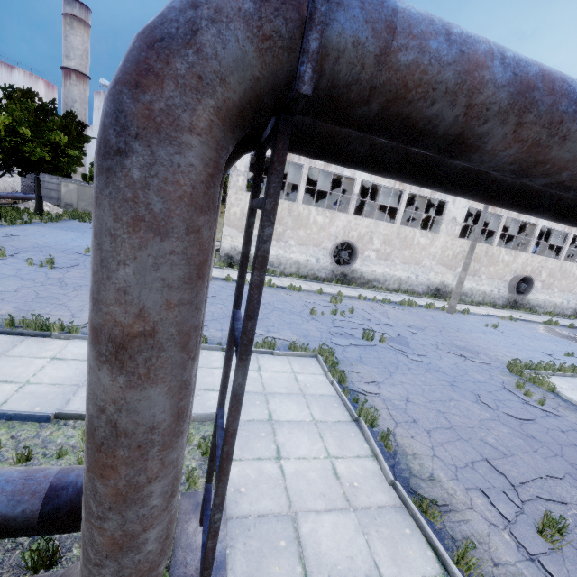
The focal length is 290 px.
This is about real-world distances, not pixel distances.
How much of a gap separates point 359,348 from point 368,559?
750 centimetres

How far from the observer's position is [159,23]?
1.17 meters

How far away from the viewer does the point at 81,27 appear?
66.8 m

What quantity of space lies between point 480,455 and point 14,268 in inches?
692

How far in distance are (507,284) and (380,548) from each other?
97.7 feet

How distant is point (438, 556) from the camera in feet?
13.6

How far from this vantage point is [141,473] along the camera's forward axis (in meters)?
1.64

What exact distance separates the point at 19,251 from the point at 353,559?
18.5 m

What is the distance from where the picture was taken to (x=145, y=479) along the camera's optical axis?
1.67 meters

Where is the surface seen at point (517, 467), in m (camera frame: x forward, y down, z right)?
(6.28, 3.89, 4.97)

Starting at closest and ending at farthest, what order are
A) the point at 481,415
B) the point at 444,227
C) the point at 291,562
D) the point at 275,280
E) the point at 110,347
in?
the point at 110,347, the point at 291,562, the point at 481,415, the point at 275,280, the point at 444,227

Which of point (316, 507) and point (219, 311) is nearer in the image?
point (316, 507)

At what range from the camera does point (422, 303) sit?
22.2m

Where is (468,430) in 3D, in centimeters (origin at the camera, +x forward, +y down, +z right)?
(731, 360, 456)

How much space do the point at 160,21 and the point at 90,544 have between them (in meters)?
2.79

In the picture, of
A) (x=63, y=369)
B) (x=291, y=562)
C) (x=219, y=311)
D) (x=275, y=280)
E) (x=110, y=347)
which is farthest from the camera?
(x=275, y=280)

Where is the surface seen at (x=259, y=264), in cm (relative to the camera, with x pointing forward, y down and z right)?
(168, -14, -17)

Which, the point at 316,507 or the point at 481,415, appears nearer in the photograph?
the point at 316,507

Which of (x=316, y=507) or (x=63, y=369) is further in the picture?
(x=63, y=369)

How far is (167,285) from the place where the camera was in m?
1.40

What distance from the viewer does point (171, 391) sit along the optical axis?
5.27 feet

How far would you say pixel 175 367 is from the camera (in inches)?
62.0

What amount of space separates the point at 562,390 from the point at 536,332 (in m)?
11.6
